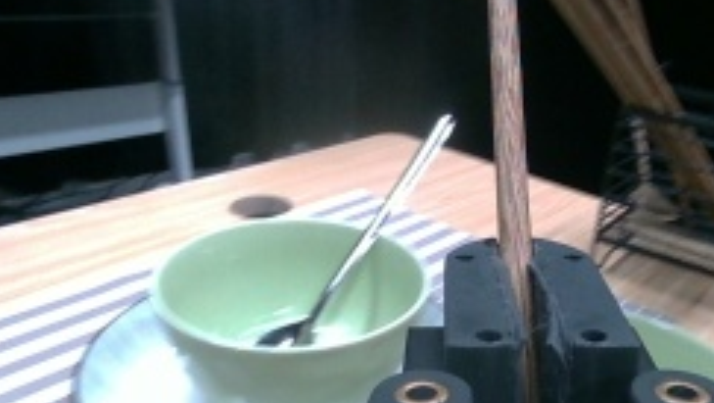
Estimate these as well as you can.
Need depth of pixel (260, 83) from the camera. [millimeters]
Looks like 2462 mm.
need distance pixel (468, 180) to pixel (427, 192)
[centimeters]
Looks like 5.5 cm.
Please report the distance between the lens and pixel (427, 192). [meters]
The depth is 0.590 m.
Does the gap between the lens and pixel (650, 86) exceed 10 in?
yes
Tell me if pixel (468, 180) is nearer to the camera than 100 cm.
yes
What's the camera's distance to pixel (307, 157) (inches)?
Somewhere near 25.6 in.
